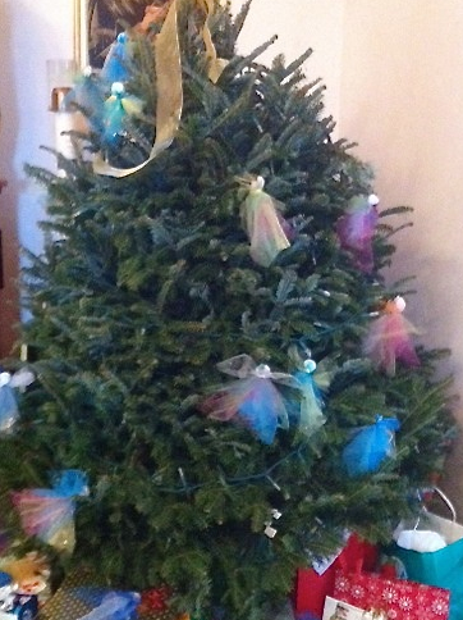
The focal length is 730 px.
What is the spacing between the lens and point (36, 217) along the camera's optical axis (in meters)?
2.27

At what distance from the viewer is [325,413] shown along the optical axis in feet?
4.89

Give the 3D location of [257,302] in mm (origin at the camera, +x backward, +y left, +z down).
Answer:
(-1457, -52, -14)

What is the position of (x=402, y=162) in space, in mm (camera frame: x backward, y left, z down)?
(-2234, -518, -449)

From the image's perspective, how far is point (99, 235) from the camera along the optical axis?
1465 mm

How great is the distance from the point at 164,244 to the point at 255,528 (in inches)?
22.4

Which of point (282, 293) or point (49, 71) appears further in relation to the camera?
point (49, 71)

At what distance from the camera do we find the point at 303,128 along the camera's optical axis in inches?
59.4

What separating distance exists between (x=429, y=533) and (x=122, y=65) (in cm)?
129

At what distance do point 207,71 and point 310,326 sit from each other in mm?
557

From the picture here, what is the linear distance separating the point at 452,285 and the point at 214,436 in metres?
0.95

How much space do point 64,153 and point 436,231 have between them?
1.05 meters

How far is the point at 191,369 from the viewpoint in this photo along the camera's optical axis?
1.44m

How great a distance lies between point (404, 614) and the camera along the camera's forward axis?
5.22ft

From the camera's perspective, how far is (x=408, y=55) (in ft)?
7.20

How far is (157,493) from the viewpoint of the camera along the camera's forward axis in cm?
140

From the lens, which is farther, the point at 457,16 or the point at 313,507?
the point at 457,16

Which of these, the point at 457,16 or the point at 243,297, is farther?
the point at 457,16

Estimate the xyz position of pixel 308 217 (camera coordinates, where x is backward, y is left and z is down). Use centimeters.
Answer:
(-152, -16, -19)

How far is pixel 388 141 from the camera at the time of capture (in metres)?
2.32

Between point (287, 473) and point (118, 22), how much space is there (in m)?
1.52
